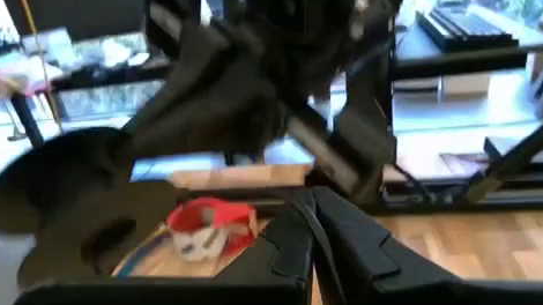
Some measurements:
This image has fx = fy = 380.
### Please tell me the depth of the point at column 528, row 82 as seen from the camera. Answer in a sentence.
The photo places the point at column 528, row 82 at a depth of 111.8 inches.

### I need to know which is nearer the camera, the point at column 251, row 1 or the point at column 223, row 260. Answer in a sentence.
Comparing how far the point at column 251, row 1 and the point at column 223, row 260 are from the camera, the nearer is the point at column 251, row 1.

### What is the direct line distance between the point at column 205, row 141 and the point at column 62, row 43? Answer in a sentence.
The Euclidean distance from the point at column 205, row 141 to the point at column 62, row 43 measures 107.2 inches.

